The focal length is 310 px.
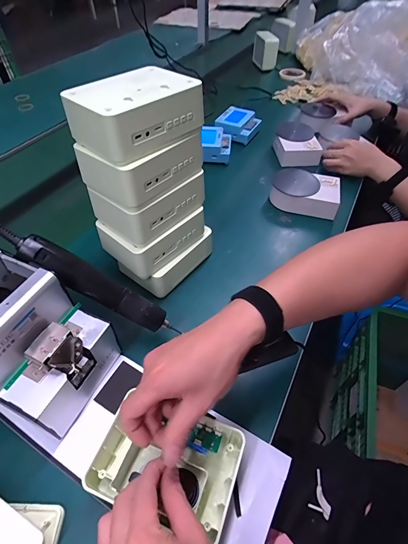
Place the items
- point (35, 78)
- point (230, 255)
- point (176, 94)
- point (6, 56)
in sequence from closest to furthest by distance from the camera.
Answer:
point (176, 94), point (230, 255), point (35, 78), point (6, 56)

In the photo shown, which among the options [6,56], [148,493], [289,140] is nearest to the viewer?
[148,493]

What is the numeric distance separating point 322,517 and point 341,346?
819mm

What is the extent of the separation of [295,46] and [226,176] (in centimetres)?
95.9

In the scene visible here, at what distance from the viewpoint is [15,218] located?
722 mm

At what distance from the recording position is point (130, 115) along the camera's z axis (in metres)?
0.325

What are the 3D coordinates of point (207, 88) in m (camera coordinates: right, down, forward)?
(0.011, -0.653, 1.110)

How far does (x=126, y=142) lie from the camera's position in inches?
13.17

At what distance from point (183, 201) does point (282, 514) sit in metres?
0.459

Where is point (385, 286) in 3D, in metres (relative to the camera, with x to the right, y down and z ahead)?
(0.183, 0.015, 0.315)

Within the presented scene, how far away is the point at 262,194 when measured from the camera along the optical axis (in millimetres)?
694

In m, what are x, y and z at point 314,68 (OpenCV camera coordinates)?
(0.428, -0.787, 1.206)

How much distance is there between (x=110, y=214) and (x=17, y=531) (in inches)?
13.83

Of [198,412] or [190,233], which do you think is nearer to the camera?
[198,412]

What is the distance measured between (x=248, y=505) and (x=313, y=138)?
0.757 metres

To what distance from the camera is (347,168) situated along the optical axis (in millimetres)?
699

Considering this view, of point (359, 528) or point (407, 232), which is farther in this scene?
point (359, 528)

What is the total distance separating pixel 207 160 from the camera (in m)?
0.761

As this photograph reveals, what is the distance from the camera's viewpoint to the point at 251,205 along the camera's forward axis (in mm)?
693

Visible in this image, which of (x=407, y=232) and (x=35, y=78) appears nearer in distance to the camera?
(x=407, y=232)

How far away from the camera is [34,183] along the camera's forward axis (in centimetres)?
79.6

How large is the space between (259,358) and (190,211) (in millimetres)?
240

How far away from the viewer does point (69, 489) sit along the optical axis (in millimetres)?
340
